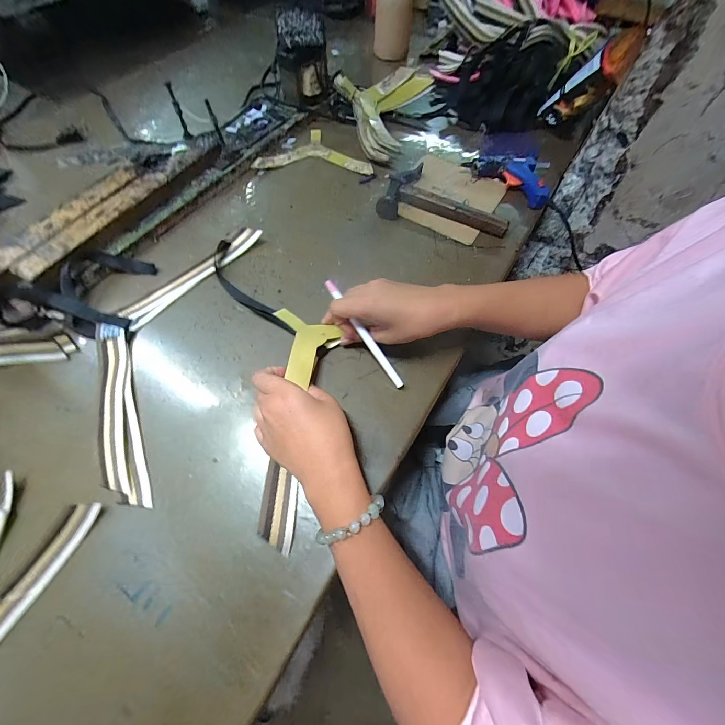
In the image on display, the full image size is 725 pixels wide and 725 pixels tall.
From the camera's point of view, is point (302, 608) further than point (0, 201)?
No

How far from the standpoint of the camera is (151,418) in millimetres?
331

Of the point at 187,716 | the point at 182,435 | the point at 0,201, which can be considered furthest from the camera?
the point at 0,201

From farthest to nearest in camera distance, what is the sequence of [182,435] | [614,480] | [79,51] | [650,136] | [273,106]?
[79,51] → [273,106] → [650,136] → [182,435] → [614,480]

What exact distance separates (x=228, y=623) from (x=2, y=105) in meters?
1.031

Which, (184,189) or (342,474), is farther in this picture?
(184,189)

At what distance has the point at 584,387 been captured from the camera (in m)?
0.218

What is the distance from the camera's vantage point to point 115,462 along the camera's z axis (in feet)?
1.012

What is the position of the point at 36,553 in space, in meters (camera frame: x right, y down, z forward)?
(-0.288, 0.169, 0.274)

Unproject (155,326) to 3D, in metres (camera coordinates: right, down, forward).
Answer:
(-0.255, -0.045, 0.381)

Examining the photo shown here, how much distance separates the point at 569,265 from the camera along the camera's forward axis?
54.5 centimetres

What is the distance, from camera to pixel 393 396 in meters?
0.350

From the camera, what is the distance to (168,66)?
0.620m

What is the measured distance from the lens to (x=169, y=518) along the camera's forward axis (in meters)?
0.291

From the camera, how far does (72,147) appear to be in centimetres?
54.7

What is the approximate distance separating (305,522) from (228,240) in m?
0.374

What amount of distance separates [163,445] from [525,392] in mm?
357

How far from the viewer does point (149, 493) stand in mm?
299

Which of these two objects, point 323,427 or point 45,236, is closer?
point 323,427

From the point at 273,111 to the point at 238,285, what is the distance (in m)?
0.401

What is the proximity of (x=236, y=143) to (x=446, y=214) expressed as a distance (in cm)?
38.1

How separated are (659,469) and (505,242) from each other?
0.392 metres

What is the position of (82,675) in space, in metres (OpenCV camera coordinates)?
(-0.218, 0.243, 0.241)
